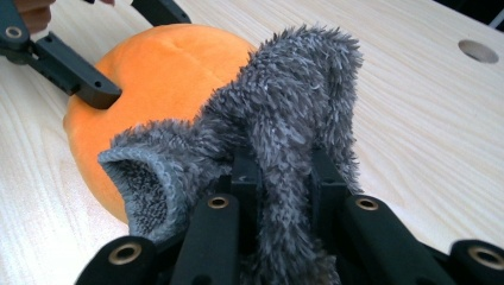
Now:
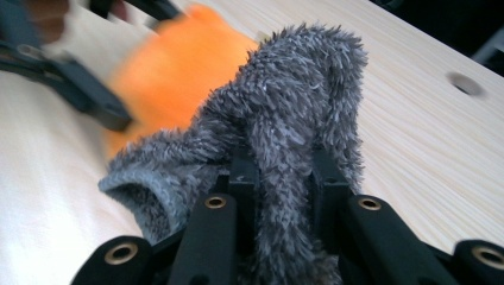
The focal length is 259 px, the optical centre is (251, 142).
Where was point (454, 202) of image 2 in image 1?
[468, 176]
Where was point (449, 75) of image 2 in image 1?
[460, 42]
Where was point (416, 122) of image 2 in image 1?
[425, 95]
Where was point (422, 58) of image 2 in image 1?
[430, 27]
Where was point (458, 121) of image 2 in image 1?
[470, 91]
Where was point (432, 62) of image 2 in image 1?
[440, 30]
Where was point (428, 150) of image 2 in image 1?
[438, 123]
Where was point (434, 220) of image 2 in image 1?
[447, 195]
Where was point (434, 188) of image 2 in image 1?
[446, 162]
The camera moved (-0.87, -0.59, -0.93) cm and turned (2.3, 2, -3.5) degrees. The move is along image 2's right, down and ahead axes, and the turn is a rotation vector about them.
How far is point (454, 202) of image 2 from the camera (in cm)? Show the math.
Same point in image 1: (468, 176)
Lens distortion: small
Corrected for the turn = (468, 176) rotated by (-2.3, -2, 3.5) degrees = (452, 198)
Disparity in y = 198 - 202 = -4 px, too small to triangulate
Depth by eye ≈ 23.0 cm
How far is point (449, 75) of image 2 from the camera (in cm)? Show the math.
Same point in image 1: (460, 42)
Lens distortion: small
Corrected for the turn = (460, 42) rotated by (-2.3, -2, 3.5) degrees = (448, 68)
Disparity in y = 68 - 75 = -7 px, too small to triangulate
Depth by eye ≈ 36.7 cm
